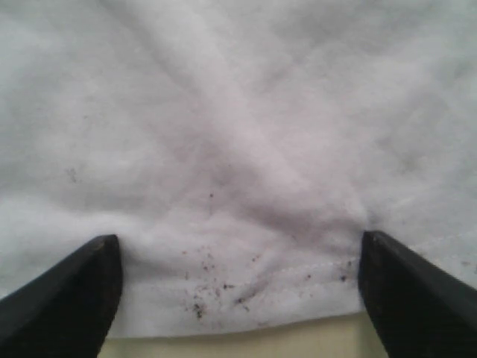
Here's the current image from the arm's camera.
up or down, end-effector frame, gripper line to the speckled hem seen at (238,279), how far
down by 0.7 cm
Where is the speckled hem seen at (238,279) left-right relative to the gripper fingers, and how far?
left by 0.1 cm
